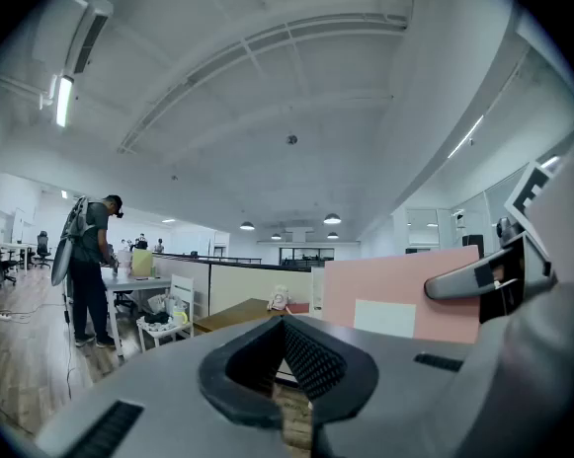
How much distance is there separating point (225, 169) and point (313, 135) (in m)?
2.548

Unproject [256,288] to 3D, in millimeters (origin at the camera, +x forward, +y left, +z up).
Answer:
(1137, 247, -486)

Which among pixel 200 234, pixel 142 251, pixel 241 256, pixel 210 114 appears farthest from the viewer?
pixel 241 256

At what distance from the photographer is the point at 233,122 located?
2522 mm

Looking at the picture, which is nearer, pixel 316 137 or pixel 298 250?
pixel 316 137

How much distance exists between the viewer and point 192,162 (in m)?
3.506

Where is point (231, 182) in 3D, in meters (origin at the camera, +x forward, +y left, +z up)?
(4.547, 1.765, 1.536)

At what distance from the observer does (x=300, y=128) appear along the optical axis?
2727 millimetres

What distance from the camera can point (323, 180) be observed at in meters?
4.422

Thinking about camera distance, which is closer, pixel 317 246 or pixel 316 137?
pixel 316 137

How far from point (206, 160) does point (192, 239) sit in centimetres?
373.8

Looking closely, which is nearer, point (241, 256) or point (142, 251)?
point (142, 251)

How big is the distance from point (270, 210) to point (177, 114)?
4.918m

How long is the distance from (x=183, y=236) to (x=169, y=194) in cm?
260.3

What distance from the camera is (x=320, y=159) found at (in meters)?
3.592

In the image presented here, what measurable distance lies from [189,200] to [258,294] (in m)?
4.670

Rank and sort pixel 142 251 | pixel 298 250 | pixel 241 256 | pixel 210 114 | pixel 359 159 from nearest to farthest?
pixel 142 251 → pixel 210 114 → pixel 359 159 → pixel 241 256 → pixel 298 250

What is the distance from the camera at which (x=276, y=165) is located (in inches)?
152.03

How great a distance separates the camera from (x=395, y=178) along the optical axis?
2.334 m

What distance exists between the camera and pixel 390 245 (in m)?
3.546

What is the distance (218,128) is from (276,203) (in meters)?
3.620

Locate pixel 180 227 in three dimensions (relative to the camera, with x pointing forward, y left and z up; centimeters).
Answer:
(584.9, 481.1, 12.7)

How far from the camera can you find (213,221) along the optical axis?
17.789 feet
